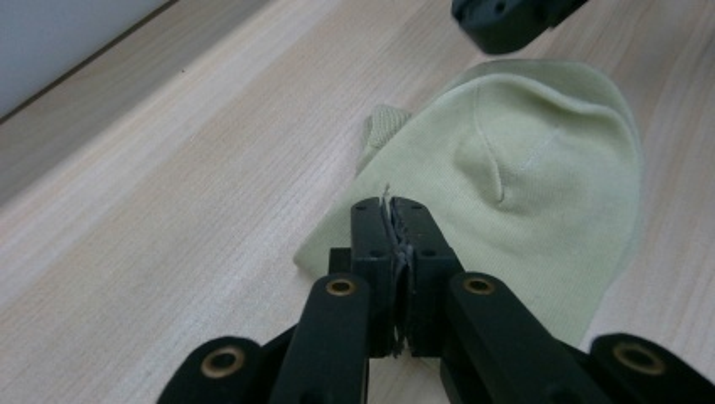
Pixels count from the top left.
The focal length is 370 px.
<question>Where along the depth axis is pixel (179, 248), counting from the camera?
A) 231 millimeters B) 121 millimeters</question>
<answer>B</answer>
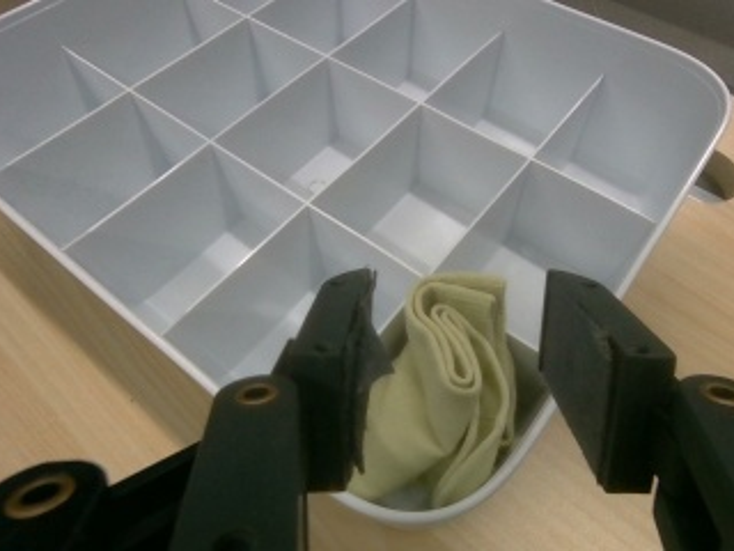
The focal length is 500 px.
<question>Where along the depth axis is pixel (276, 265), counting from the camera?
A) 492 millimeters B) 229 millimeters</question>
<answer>B</answer>
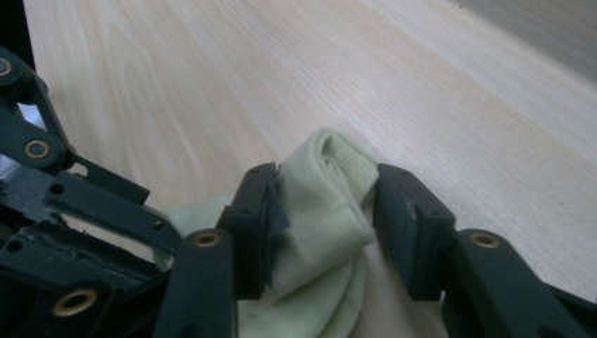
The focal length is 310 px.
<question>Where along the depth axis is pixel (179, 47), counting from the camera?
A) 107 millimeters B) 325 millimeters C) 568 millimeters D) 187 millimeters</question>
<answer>D</answer>
